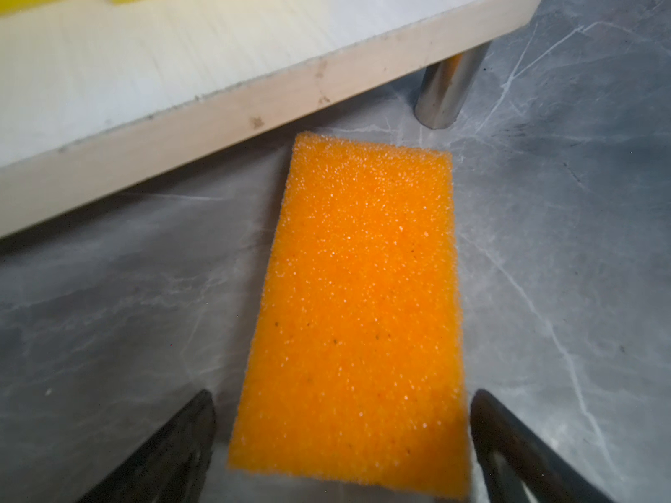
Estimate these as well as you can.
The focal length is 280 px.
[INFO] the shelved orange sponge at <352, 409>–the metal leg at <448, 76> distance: 138mm
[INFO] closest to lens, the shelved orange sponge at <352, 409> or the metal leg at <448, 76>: The shelved orange sponge
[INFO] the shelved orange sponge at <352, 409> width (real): 67mm
